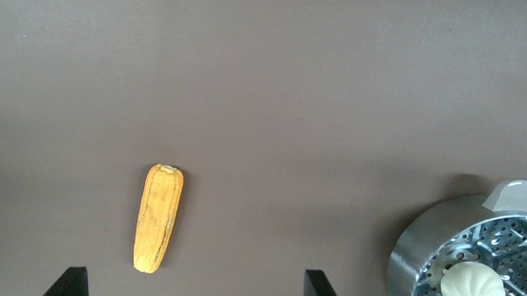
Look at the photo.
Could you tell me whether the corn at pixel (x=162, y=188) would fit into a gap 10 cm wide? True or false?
true

